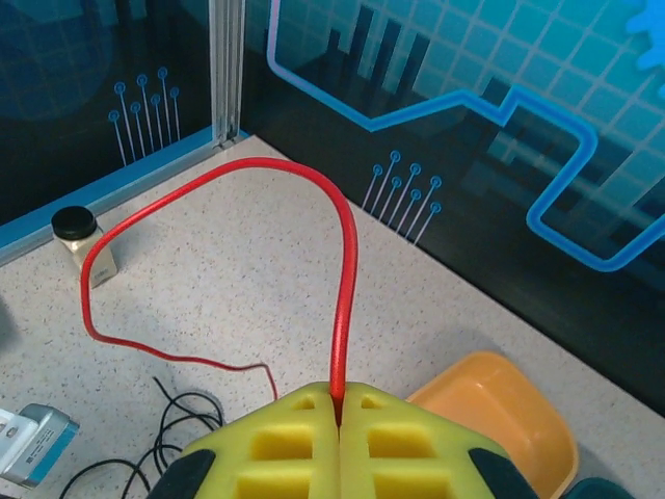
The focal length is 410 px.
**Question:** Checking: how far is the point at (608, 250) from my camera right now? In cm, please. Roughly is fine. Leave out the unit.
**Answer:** 51

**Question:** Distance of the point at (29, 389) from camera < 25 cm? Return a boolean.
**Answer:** false

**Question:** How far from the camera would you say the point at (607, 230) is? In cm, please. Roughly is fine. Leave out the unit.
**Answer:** 50

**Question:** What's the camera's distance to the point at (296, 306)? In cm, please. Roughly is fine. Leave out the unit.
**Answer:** 56

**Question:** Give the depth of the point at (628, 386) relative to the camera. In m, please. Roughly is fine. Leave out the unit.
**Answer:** 0.59

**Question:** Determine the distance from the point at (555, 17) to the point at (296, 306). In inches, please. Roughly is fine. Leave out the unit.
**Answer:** 18

